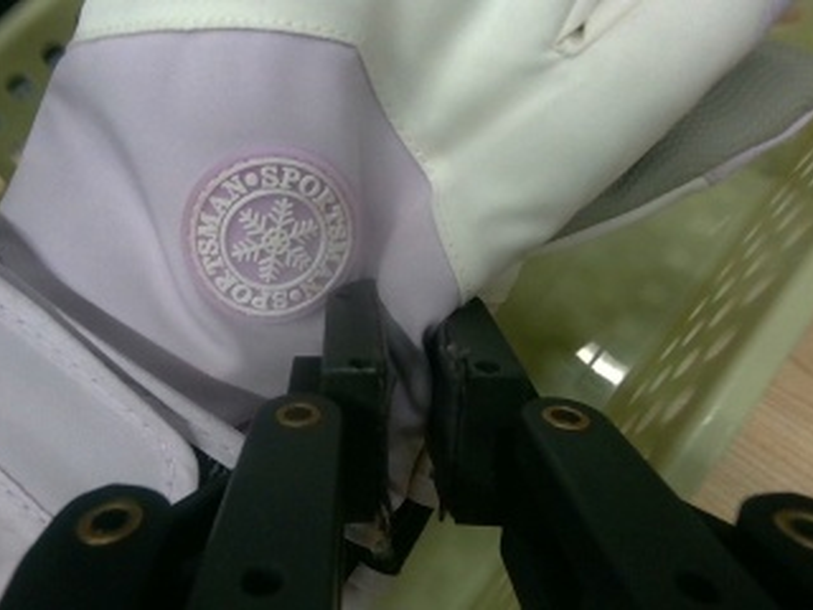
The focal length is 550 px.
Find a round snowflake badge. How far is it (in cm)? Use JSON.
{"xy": [268, 212], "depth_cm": 9.3}
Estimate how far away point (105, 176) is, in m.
0.096
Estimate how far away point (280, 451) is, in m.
0.063
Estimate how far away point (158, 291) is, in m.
0.098
